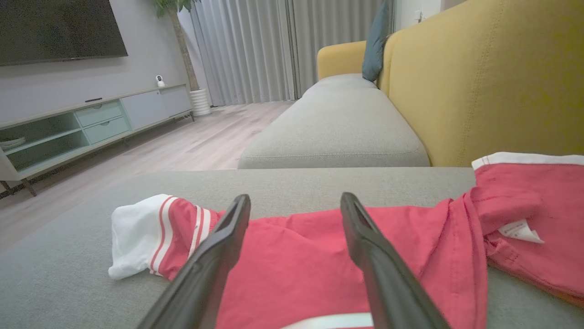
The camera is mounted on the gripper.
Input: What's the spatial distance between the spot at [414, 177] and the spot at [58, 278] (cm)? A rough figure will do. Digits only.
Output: 53
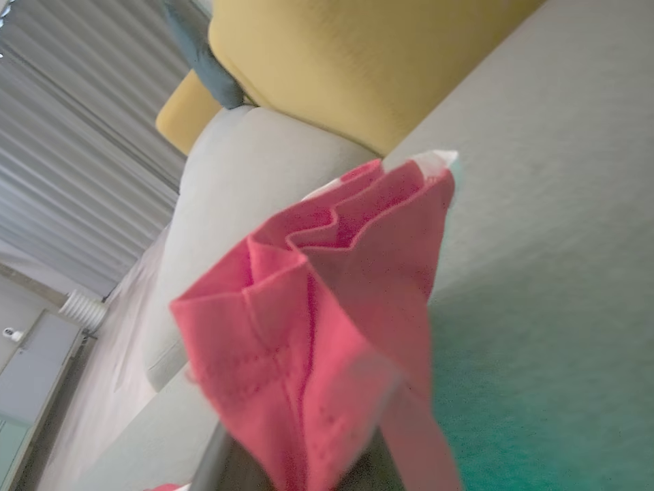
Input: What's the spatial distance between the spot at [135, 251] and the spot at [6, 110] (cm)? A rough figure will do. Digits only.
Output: 167
